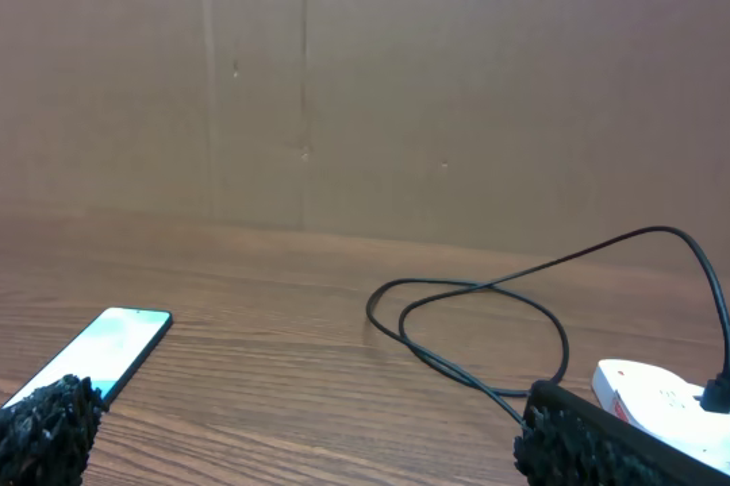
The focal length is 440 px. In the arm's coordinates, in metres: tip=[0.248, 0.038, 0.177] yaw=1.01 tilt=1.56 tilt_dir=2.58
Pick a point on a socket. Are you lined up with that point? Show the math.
Socket: at (669, 397)
Where the gripper would land if lowered straight down: below the picture
Offset right in the picture ~ 0.227 m
Offset up in the picture ~ 0.139 m
Picture right, in the arm's axes = (cos(yaw), sin(yaw)) = (cos(1.01), sin(1.01)) = (0.532, 0.847)
Picture up, in the arm's axes = (-sin(yaw), cos(yaw)) = (-0.847, 0.532)
Move = offset right * picture right + offset up * picture up = 0.227 * (0.532, 0.847) + 0.139 * (-0.847, 0.532) = (0.003, 0.266) m
Goal = tip + move = (0.248, 0.038) + (0.003, 0.266) = (0.251, 0.304) m
Length of the move = sqrt(0.003**2 + 0.266**2) = 0.266 m
Lined up (within 0.02 m)? 0.266 >= 0.02, so no
